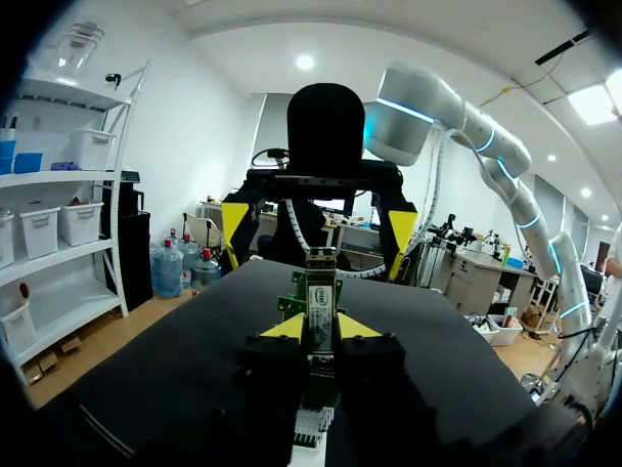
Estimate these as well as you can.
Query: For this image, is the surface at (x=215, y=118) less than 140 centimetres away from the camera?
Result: no
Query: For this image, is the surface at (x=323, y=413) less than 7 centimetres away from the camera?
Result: no
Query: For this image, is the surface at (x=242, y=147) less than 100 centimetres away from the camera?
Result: no
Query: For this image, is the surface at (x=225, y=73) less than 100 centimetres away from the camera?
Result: no
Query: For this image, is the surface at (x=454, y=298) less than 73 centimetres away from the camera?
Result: no
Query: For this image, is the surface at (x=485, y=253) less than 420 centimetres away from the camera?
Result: yes
